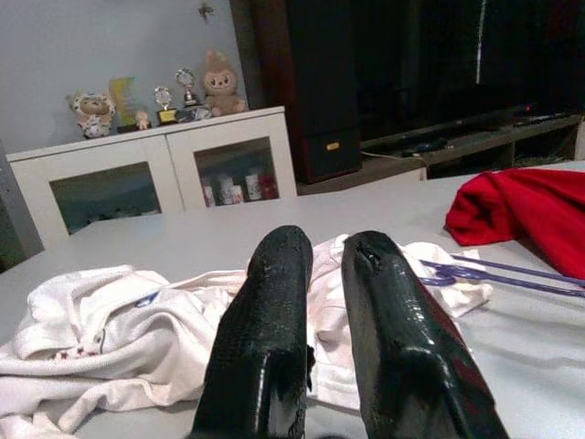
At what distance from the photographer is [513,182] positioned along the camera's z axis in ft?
1.599

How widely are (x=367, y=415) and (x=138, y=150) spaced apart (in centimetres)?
111.0

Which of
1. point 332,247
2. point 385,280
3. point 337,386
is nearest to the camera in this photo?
point 385,280

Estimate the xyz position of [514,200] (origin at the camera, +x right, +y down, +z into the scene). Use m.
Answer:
(0.272, -0.021, 0.458)

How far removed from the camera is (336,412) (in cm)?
25.0

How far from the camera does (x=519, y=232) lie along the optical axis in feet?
1.499

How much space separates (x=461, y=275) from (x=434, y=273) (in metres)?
0.023

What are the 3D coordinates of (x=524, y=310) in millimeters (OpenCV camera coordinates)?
(201, 82, 324)

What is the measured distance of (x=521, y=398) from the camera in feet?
0.779

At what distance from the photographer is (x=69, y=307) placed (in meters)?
0.323

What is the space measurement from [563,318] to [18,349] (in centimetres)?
42.6

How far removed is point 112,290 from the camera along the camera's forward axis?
0.356 meters

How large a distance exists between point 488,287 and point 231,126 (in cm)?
96.4

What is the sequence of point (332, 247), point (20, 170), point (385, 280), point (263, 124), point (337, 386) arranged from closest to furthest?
point (385, 280), point (337, 386), point (332, 247), point (20, 170), point (263, 124)

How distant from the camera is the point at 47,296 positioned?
33.2cm

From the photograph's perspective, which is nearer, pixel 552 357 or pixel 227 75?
pixel 552 357

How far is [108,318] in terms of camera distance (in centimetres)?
31.7

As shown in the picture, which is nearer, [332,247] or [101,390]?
[101,390]

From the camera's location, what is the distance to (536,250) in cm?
42.4

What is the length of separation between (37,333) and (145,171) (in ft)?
2.871

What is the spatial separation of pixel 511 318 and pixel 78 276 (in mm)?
408

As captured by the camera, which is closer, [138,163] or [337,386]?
[337,386]

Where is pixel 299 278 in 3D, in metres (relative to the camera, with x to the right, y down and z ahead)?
(0.001, 0.012, 0.074)
